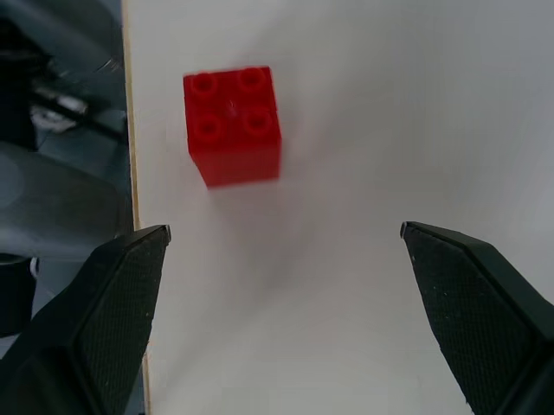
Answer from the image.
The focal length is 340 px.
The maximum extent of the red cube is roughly 45 mm.
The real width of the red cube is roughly 30 mm.
